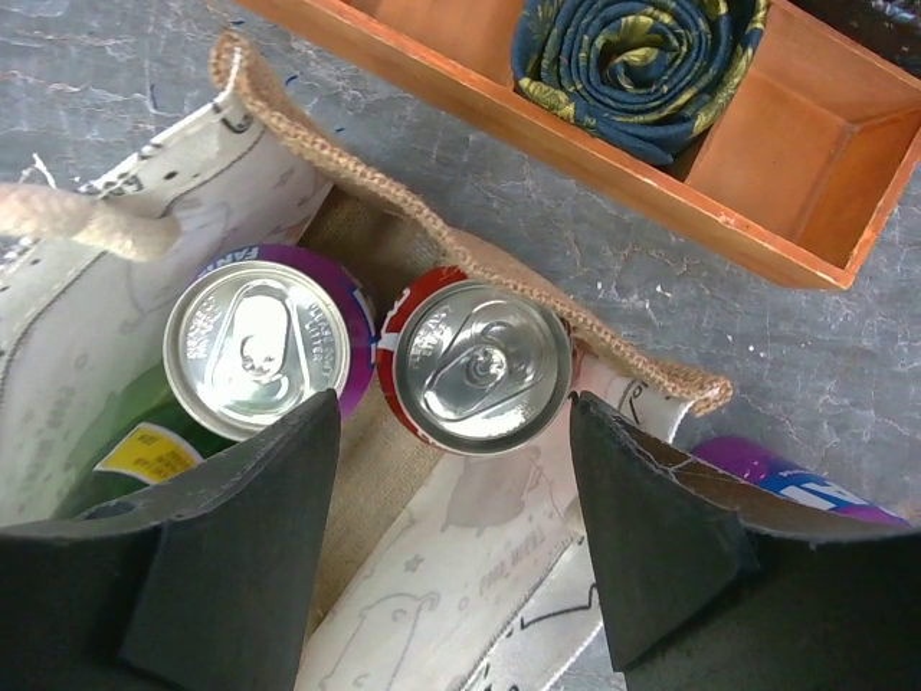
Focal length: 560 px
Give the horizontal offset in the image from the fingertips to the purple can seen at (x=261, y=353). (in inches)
left 2.2 inches
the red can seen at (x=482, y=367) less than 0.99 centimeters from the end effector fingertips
no
